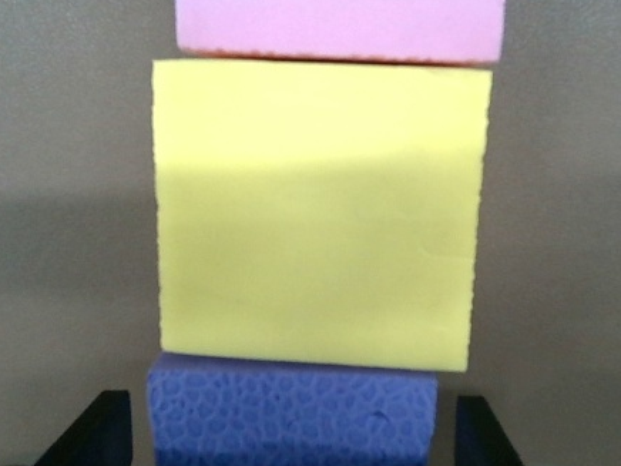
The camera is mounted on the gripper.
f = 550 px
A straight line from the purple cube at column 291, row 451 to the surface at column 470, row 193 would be 2.8 inches long.
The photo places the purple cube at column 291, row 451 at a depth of 5.0 inches.
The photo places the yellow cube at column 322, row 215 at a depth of 4.4 inches.
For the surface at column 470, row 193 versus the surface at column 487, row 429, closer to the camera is the surface at column 470, row 193.
